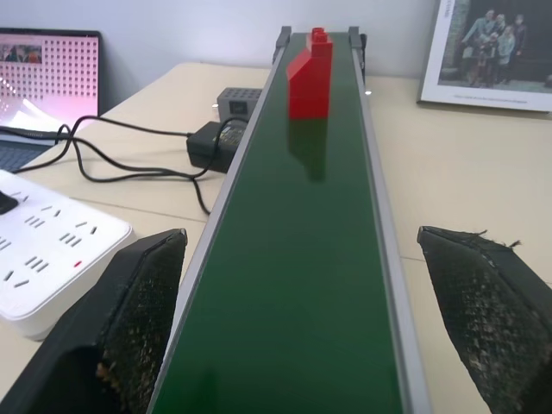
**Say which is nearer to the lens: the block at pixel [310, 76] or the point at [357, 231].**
Going with the point at [357, 231].

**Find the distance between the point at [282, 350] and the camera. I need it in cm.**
Looks like 13 cm.

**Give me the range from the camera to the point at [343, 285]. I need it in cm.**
It's 15 cm away.

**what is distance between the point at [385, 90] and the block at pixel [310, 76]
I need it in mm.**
approx 296 mm

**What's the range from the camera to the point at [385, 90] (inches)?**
The camera is 20 in from the point at [385, 90].

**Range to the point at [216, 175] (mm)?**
The camera is 348 mm from the point at [216, 175].

